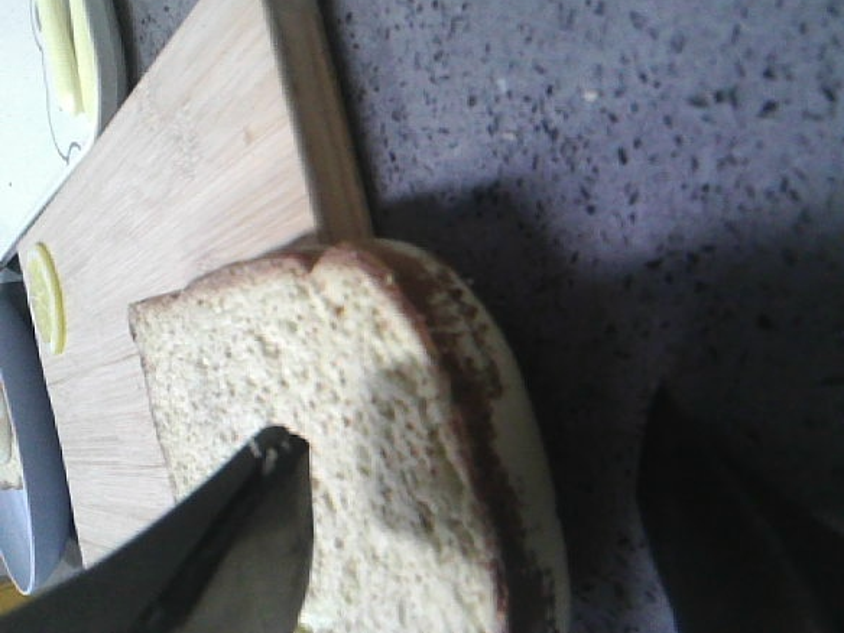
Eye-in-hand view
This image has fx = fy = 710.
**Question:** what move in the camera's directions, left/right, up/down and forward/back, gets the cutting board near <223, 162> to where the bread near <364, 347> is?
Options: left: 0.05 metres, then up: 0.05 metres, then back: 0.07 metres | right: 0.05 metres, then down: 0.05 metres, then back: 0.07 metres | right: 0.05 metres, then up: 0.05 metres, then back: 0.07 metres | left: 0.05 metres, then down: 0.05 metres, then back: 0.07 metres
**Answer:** right: 0.05 metres, then down: 0.05 metres, then back: 0.07 metres

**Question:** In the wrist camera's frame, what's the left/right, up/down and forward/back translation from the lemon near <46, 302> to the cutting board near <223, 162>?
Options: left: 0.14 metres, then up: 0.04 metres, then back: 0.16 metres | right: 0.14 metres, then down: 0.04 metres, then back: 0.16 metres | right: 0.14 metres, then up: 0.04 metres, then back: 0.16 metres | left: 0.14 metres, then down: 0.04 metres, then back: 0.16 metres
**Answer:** right: 0.14 metres, then up: 0.04 metres, then back: 0.16 metres

